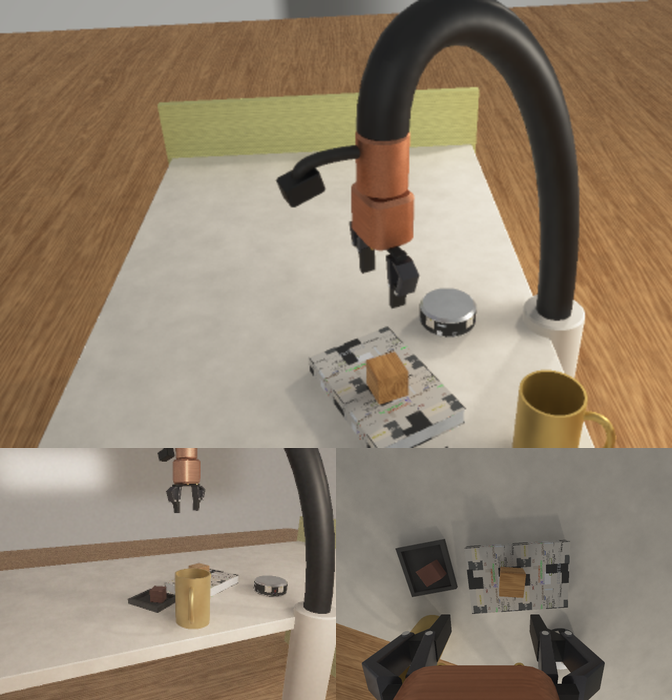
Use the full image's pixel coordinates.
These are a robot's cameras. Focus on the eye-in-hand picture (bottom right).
Is the robot's tool lined up with the cube @ (431, 573), allowing 5.1 cm of error?
A. No
B. Yes
A.
In 3D, how far are the fingertips from the block @ (512, 582)?
A. 64.1 cm
B. 31.5 cm
C. 130.2 cm
D. 15.5 cm
D.
gripper to the tray: go left or go right?
A. right
B. left
B.
how far ahead along the gripper direction is the cube @ (431, 573)
A. 18.1 cm
B. 28.7 cm
A.
How far does the arm still need to advance before the fingertips are even with the tray?
A. 94.3 cm
B. 45.0 cm
C. 21.5 cm
C.
